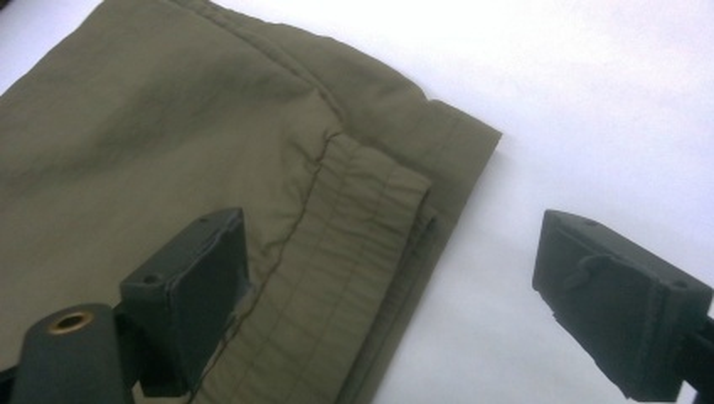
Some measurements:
<question>From the camera, how far is the cloth at pixel (167, 142)?</question>
<answer>19.7 cm.</answer>
<question>distance camera pixel (337, 322)</question>
<answer>15.4 cm.</answer>
<question>Could you estimate how far pixel (499, 125) is from the camera?</question>
<answer>18.6 cm.</answer>
<question>Pixel (634, 359) or pixel (687, 194), which one's closer?</question>
<answer>Pixel (634, 359).</answer>
<question>Which object has the greater depth, pixel (364, 85) or pixel (411, 202)?</question>
<answer>Pixel (364, 85).</answer>
<question>Could you estimate how far pixel (445, 148) is from the camera?</question>
<answer>17.2 cm.</answer>
<question>Length of the straight line joining the cloth at pixel (167, 142) and pixel (364, 85)?</question>
<answer>11.0 cm.</answer>
<question>What's the as-the-crow-flies distance from pixel (687, 194) to pixel (499, 125)?</question>
<answer>8.6 cm.</answer>
